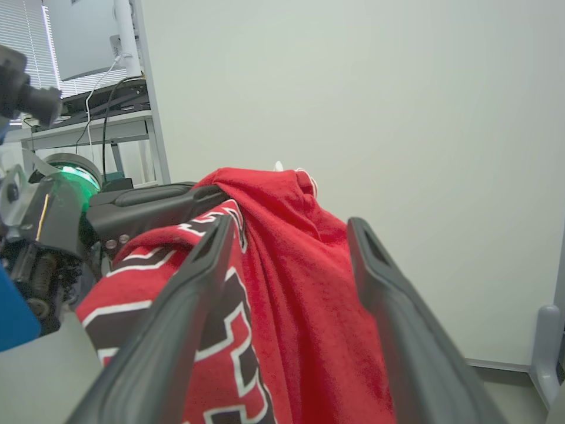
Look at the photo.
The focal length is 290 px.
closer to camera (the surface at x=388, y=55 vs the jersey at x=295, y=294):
The jersey at x=295, y=294.
